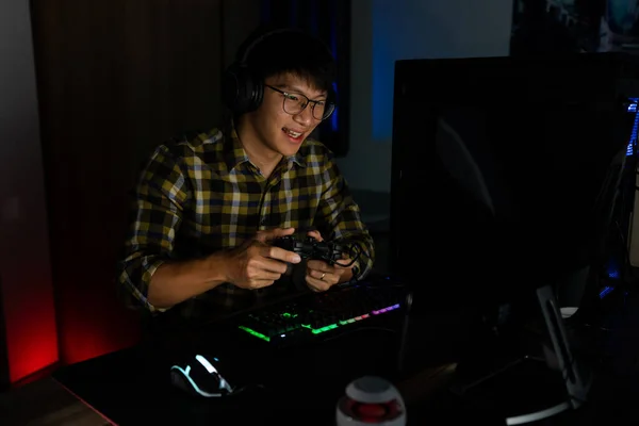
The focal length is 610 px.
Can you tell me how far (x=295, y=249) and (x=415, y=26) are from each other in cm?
150

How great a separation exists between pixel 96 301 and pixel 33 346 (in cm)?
28

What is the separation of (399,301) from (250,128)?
53cm

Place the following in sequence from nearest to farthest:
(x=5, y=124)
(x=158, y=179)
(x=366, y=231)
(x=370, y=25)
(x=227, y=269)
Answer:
(x=227, y=269), (x=158, y=179), (x=366, y=231), (x=5, y=124), (x=370, y=25)

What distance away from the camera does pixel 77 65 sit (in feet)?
6.28

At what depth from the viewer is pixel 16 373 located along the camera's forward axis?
2.06 meters

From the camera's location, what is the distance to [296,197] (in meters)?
1.50

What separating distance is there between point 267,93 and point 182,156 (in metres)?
0.23

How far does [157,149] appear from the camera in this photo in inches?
52.5

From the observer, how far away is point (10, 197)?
6.41 ft

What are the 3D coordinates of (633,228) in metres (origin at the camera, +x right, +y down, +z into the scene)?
(0.76, 0.04, 1.47)

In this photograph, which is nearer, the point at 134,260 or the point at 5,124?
the point at 134,260

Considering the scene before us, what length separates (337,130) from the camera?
2.31 meters

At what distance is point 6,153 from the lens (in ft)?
6.30

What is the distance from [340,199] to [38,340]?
50.7 inches

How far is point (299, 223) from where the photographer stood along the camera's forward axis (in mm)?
1526

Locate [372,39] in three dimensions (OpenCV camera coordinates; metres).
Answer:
(0.20, -0.66, 2.31)

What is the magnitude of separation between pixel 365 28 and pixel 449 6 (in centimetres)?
32

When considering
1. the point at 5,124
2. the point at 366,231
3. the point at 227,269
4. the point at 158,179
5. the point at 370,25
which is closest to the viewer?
the point at 227,269

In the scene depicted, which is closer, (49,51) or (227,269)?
(227,269)

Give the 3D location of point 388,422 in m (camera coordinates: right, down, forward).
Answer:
(0.08, 0.23, 0.67)

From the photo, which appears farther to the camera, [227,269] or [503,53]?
[503,53]

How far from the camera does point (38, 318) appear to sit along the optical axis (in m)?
2.13
